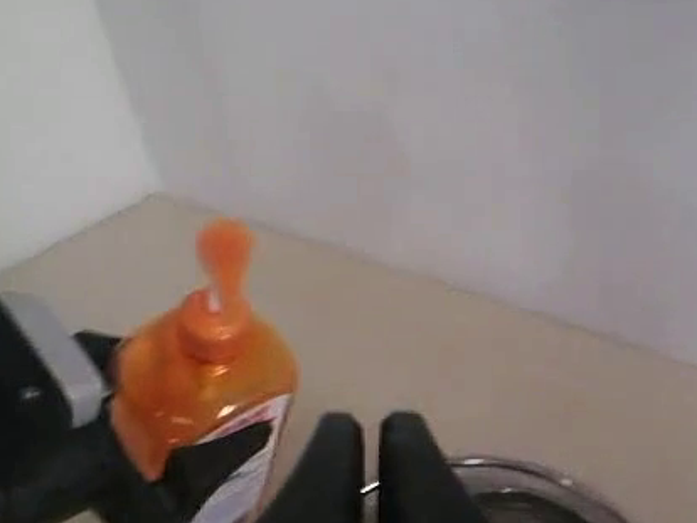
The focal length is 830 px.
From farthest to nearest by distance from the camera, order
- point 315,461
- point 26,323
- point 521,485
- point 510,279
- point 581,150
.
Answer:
point 510,279
point 581,150
point 521,485
point 26,323
point 315,461

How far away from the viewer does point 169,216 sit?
1.062 m

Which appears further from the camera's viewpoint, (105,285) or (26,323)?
(105,285)

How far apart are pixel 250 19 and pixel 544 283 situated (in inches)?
14.18

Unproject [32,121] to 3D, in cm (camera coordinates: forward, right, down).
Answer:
(94.0, -35.0, -15.5)

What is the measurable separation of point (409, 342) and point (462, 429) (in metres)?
0.126

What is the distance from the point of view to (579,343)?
713mm

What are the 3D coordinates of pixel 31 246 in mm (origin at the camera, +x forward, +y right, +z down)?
(988, -369, -18)

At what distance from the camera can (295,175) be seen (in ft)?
2.792

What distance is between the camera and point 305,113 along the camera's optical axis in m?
0.790

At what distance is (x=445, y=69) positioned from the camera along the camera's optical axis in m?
0.654

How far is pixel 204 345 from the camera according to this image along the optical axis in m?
0.385

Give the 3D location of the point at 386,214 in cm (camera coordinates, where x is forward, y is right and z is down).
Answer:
(79.2, 3.6, -4.5)

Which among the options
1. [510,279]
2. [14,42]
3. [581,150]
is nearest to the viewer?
[581,150]

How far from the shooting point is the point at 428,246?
0.776 meters

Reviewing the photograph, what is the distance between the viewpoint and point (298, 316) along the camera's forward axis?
2.692 ft

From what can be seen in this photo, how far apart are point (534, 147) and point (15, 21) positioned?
22.69 inches

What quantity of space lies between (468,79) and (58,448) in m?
0.418

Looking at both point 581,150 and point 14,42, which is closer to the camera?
point 581,150

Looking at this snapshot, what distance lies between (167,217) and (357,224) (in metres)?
0.336

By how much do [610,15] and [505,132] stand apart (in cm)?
13.2

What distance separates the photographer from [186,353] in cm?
39.4
